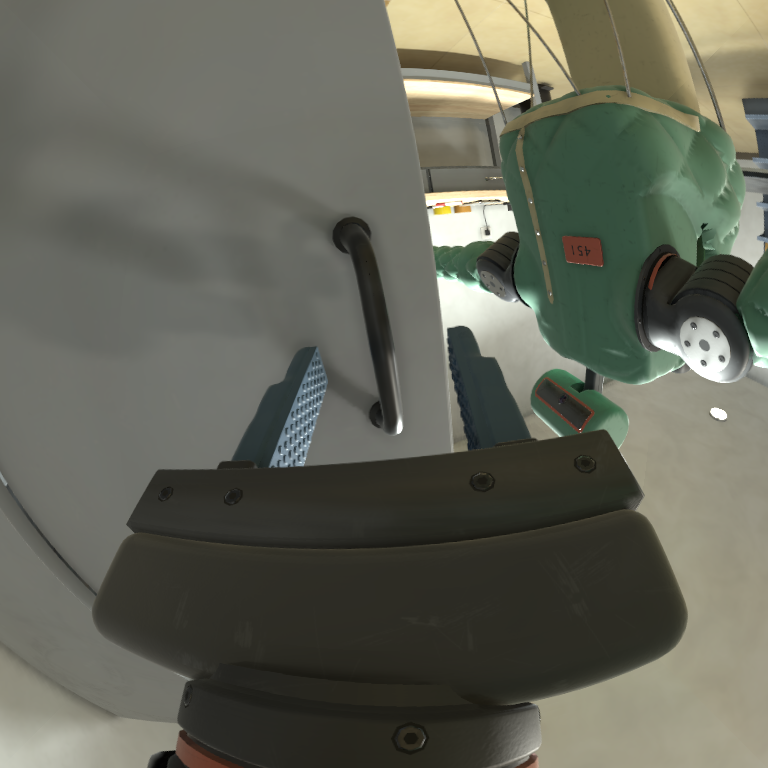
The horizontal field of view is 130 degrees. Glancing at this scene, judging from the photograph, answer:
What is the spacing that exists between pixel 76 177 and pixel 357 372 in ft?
0.722

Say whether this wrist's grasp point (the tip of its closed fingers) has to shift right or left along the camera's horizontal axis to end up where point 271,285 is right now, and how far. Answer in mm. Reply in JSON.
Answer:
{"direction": "left", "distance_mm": 61}

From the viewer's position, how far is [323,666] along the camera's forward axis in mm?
34

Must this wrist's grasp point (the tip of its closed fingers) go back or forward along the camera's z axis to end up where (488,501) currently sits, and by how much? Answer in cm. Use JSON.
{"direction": "back", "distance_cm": 9.8}

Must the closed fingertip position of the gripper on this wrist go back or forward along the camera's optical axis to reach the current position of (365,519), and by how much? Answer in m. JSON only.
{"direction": "back", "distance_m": 0.096}

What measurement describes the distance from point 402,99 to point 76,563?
0.493m

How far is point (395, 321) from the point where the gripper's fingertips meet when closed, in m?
0.047

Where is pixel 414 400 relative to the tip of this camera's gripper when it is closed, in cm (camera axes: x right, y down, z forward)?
(1.9, 2.3, 6.4)

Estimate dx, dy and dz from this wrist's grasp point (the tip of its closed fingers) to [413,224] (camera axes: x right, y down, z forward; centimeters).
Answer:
(1.6, -7.5, 2.0)

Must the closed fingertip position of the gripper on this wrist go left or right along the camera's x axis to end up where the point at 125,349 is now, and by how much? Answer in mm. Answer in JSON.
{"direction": "left", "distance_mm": 157}

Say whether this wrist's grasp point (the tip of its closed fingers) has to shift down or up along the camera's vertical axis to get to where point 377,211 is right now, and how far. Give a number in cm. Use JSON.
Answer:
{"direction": "up", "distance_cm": 8.0}

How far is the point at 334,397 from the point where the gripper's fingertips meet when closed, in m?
0.064

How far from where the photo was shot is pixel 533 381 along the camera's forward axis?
9.070ft

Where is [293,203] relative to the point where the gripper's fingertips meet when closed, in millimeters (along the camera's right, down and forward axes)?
(-47, -81, 4)

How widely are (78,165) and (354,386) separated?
0.228 m

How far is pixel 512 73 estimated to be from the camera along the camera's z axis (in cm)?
135.7

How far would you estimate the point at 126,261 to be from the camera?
0.145m

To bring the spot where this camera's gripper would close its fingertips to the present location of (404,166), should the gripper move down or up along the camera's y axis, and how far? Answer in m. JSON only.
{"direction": "up", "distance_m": 0.105}

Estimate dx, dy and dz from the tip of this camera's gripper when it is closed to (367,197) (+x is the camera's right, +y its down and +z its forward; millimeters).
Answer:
(-9, -86, 10)

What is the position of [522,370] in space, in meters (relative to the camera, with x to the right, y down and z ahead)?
(1.159, -0.113, 2.681)
